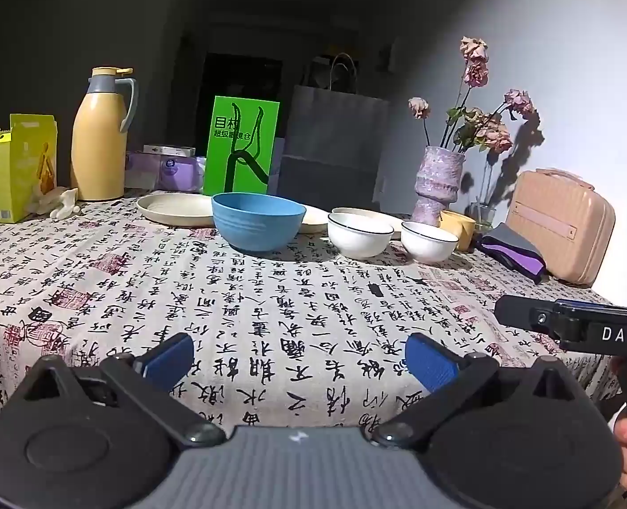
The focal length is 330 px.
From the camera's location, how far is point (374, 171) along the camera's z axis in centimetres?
85.8

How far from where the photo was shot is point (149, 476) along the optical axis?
0.042 metres

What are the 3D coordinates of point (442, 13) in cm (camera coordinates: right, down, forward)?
(78.9, -143.4, 148.4)

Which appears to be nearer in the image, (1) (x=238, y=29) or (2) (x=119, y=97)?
(2) (x=119, y=97)

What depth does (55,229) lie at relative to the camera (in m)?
0.437

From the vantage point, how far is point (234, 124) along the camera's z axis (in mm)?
808

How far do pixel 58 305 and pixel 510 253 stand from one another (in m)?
0.847

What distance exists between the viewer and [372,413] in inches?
9.20

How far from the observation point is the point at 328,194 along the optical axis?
2.884 ft

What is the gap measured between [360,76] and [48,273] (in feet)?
11.172

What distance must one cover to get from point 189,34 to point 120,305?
13.687 ft

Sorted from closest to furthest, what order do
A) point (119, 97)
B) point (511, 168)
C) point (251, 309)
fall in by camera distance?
point (251, 309)
point (119, 97)
point (511, 168)

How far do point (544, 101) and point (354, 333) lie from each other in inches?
42.93

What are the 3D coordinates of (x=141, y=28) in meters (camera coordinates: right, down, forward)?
(-1.553, -2.086, 2.218)

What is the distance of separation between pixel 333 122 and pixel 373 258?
0.436 m

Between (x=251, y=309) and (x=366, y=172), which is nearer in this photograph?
(x=251, y=309)

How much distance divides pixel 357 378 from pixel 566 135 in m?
1.021

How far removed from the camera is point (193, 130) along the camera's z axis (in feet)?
14.299

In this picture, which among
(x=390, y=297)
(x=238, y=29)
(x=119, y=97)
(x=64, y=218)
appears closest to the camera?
(x=390, y=297)

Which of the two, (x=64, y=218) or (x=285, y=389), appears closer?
(x=285, y=389)

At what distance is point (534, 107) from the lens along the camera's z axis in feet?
2.944

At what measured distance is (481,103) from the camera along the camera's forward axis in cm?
121.1

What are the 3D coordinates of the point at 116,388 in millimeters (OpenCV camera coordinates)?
(-51, 35, 70)
